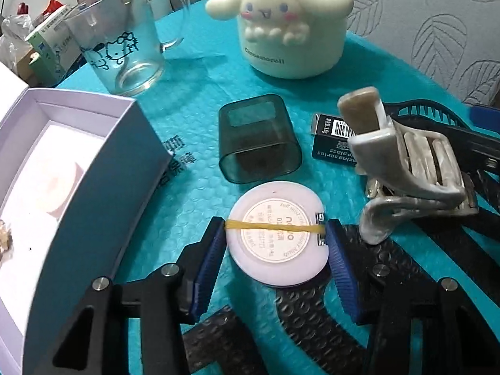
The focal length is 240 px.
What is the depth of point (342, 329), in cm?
10.3
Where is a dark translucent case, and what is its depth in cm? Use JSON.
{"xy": [258, 137], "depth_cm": 13.1}
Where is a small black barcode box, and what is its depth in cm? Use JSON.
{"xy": [329, 137], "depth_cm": 14.2}
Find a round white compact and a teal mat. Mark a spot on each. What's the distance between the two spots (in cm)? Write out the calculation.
Round white compact: at (278, 208), depth ~ 12.0 cm
Teal mat: at (194, 82), depth ~ 21.5 cm
Difference in the image plane ~ 12.5 cm
Depth difference = 21.5 - 12.0 = 9.5 cm
Distance = sqrt(difference in the image plane**2 + depth difference**2) = sqrt(12.5**2 + 9.5**2) = 15.7 cm
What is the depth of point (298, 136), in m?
0.173
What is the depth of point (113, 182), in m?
0.116
